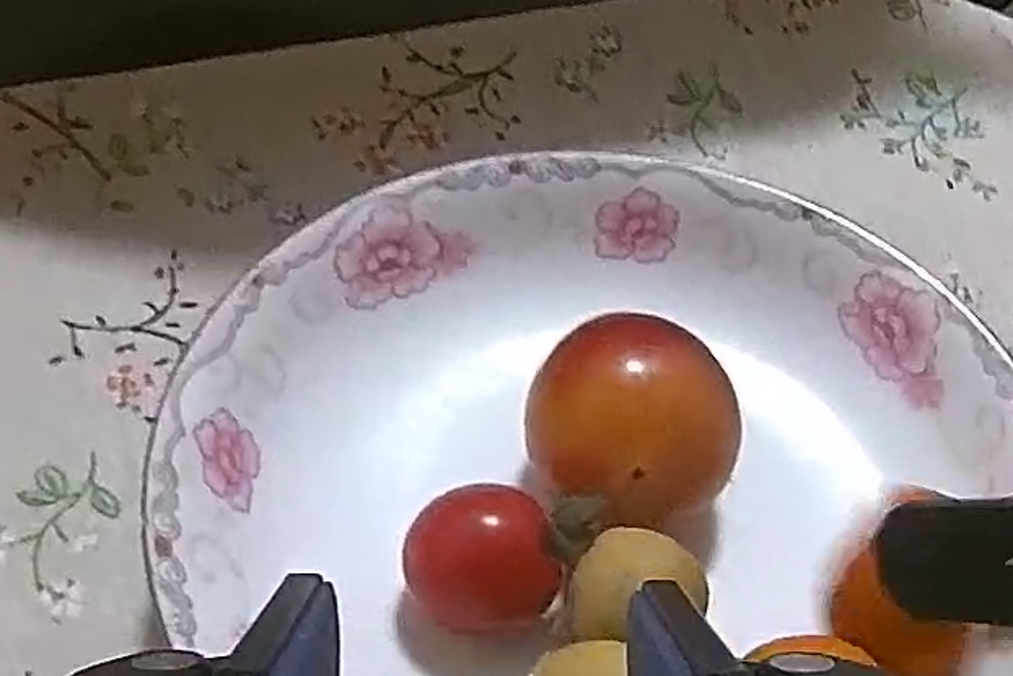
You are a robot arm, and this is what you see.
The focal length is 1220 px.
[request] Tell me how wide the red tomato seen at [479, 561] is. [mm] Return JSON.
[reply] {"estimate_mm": 28}
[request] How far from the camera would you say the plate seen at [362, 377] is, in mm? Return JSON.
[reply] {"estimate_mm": 266}
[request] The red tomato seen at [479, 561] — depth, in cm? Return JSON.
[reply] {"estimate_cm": 21.9}
